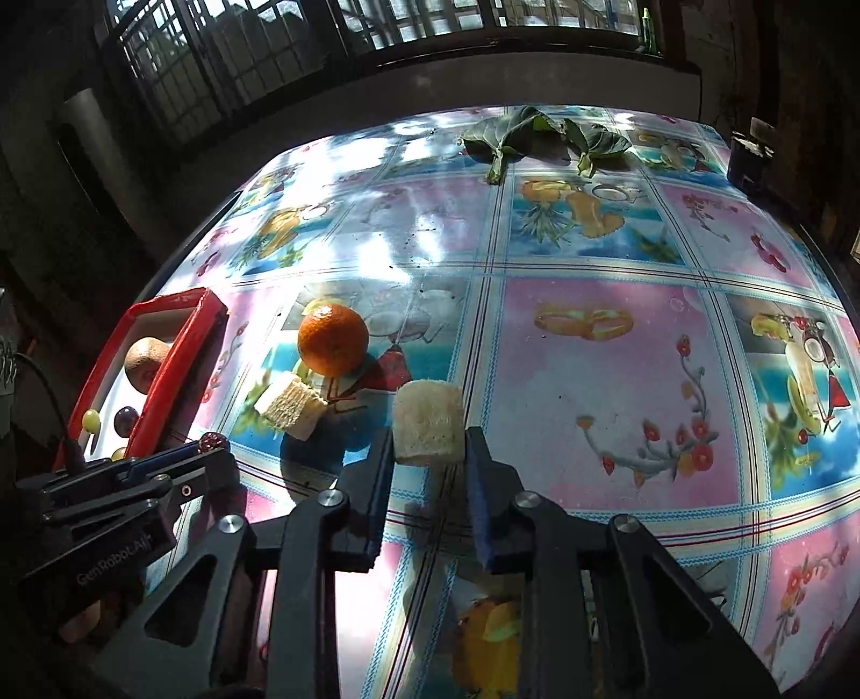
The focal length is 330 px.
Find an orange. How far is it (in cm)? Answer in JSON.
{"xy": [332, 333], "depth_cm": 15.1}
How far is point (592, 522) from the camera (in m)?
0.068
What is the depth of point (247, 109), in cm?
106.5
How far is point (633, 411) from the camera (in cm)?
12.4
